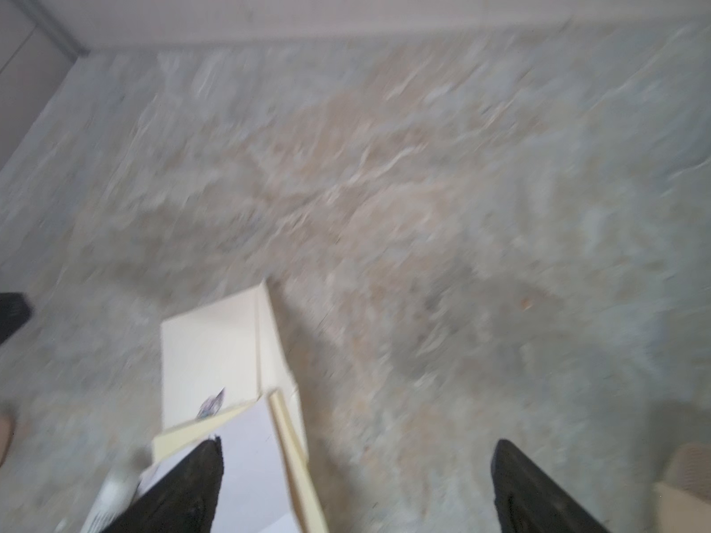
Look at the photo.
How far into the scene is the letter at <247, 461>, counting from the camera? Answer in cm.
about 23.0 cm
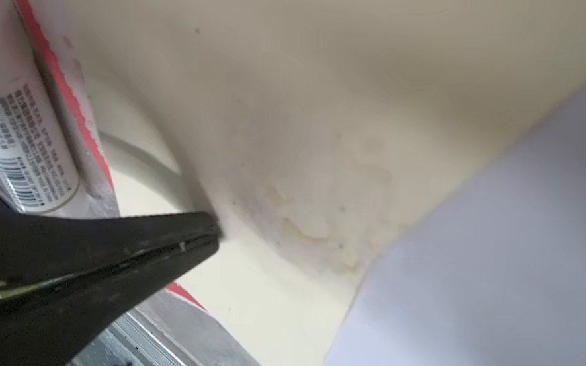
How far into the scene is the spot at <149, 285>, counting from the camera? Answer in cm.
about 10.7 cm
